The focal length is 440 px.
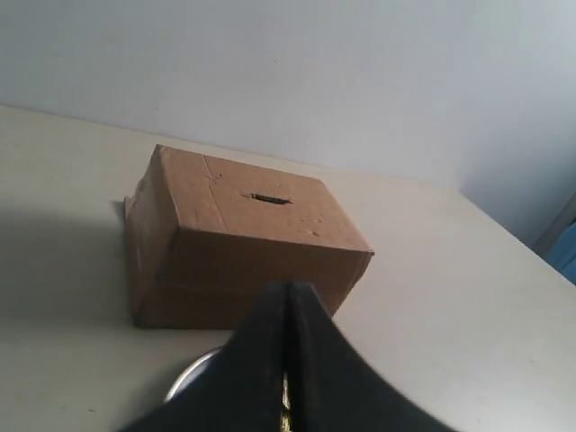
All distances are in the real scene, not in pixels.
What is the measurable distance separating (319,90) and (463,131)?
419 millimetres

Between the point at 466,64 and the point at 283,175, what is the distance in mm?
600

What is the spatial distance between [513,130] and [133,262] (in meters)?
0.999

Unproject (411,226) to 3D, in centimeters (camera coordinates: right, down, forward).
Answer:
(23.2, 5.6, 82.1)

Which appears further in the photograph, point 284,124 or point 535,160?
point 535,160

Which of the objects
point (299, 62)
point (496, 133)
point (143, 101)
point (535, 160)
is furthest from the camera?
point (535, 160)

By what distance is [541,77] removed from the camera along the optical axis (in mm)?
1016

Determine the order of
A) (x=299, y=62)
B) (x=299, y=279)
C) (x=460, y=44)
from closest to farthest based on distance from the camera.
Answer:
(x=299, y=279) → (x=299, y=62) → (x=460, y=44)

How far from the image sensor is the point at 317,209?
44.9 centimetres

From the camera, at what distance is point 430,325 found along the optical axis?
55.8 centimetres

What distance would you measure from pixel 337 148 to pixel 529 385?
0.511 m

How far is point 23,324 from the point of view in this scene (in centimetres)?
32.8

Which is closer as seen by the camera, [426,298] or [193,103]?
[426,298]

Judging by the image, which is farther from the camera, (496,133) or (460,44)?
(496,133)

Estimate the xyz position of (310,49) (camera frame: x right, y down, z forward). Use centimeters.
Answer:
(3.8, -24.0, 73.0)

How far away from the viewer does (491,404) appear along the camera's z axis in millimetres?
477

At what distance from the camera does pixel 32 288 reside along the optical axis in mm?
358

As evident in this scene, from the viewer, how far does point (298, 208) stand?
1.419ft

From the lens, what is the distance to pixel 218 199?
38.1 cm

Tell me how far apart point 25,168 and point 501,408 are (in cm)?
57.5

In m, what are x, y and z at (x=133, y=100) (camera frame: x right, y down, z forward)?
(-0.225, -0.141, 0.656)

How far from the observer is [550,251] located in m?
1.446

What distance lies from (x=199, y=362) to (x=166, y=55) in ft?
1.490
